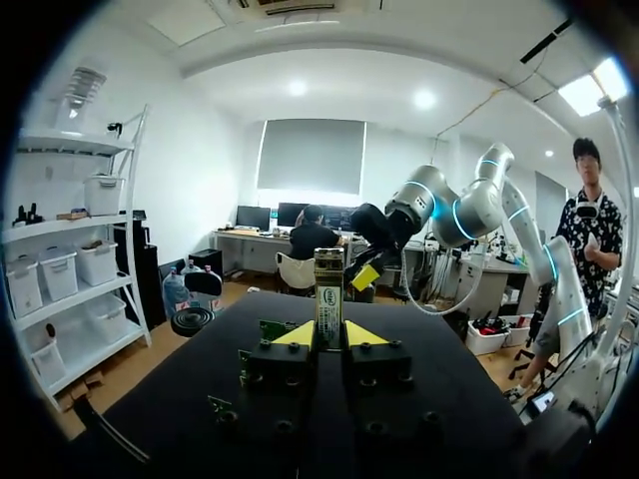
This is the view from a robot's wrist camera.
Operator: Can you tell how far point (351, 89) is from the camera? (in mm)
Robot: 2023 millimetres
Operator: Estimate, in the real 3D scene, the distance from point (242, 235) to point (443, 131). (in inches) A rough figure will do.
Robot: 131 inches
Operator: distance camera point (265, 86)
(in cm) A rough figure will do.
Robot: 198 centimetres
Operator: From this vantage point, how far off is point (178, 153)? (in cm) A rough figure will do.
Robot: 176 centimetres
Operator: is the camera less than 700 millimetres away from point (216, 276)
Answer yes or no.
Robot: No
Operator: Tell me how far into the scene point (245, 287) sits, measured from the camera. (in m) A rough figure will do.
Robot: 2.61 metres
